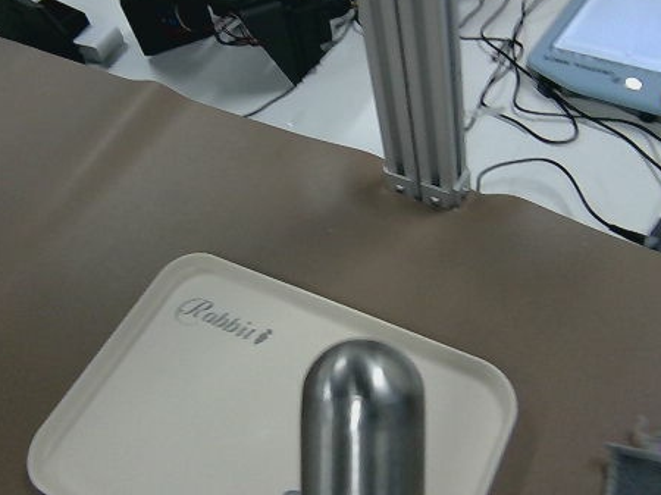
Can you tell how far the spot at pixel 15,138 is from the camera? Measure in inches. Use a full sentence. Relative to the camera, the spot at pixel 15,138 sits at a depth of 29.7 inches.
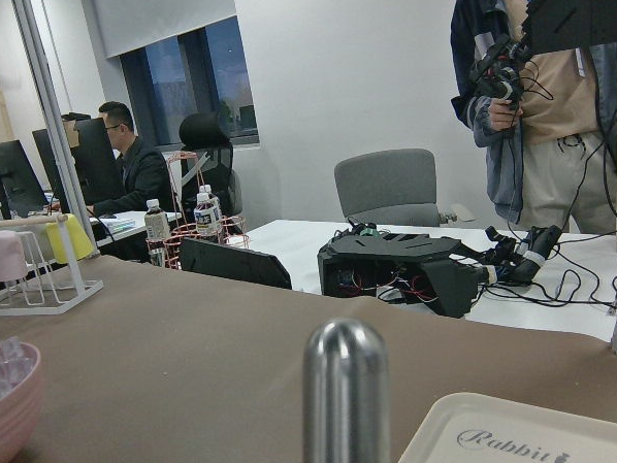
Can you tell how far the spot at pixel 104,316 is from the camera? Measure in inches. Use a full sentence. Relative to the camera, the spot at pixel 104,316 sits at a depth of 33.1 inches.
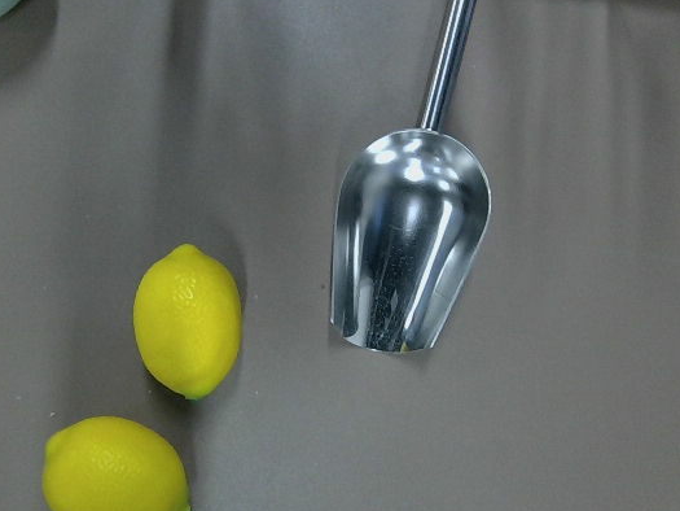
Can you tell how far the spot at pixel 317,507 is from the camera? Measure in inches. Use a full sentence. Relative to the camera, the spot at pixel 317,507 sits at a depth of 16.1 inches.
